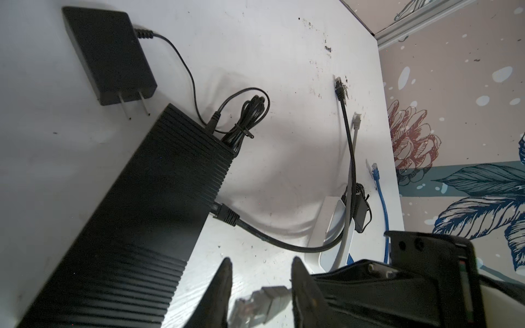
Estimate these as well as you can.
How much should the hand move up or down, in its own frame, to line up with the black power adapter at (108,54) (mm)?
91 up
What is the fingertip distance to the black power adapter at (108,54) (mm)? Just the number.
152
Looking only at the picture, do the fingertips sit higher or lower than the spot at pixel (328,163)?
lower
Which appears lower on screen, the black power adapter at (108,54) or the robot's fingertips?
the robot's fingertips
